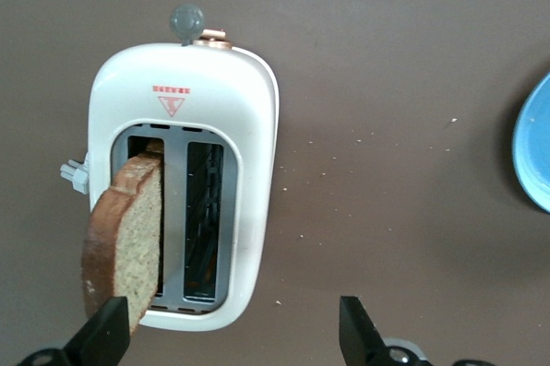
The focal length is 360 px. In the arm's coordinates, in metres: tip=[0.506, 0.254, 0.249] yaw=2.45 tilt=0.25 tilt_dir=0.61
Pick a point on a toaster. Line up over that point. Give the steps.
Toaster: pixel (241, 183)
Spot straight below the gripper: (251, 215)
Offset right in the image: about -0.006 m
Offset up in the image: about 0.024 m
Image right, in the arm's axes = (cos(yaw), sin(yaw)) = (cos(2.45), sin(2.45)) = (-0.770, 0.638)
Image up, in the arm's axes = (-sin(yaw), cos(yaw)) = (-0.638, -0.770)
Move = offset right * image right + offset up * image up = -0.006 * (-0.770, 0.638) + 0.024 * (-0.638, -0.770) = (-0.011, -0.022) m
Goal = tip + move = (0.506, 0.254) + (-0.011, -0.022) = (0.495, 0.232) m
Length of the move = sqrt((-0.011)^2 + (-0.022)^2) = 0.025 m
Lined up before moving (within 0.02 m)? 0.025 >= 0.02, so no
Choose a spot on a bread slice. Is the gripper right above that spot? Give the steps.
Bread slice: pixel (126, 242)
Spot straight below the gripper: (251, 215)
Offset right in the image: about -0.066 m
Offset up in the image: about 0.008 m (measured parallel to the ground, though from here the point appears below the landing spot)
Image right, in the arm's axes = (cos(yaw), sin(yaw)) = (cos(2.45), sin(2.45)) = (-0.770, 0.638)
Image up, in the arm's axes = (-sin(yaw), cos(yaw)) = (-0.638, -0.770)
Move = offset right * image right + offset up * image up = -0.066 * (-0.770, 0.638) + 0.008 * (-0.638, -0.770) = (0.046, -0.048) m
Goal = tip + move = (0.506, 0.254) + (0.046, -0.048) = (0.552, 0.206) m
Length of the move = sqrt(0.046^2 + (-0.048)^2) = 0.066 m
Lined up (within 0.02 m)? 0.066 >= 0.02, so no
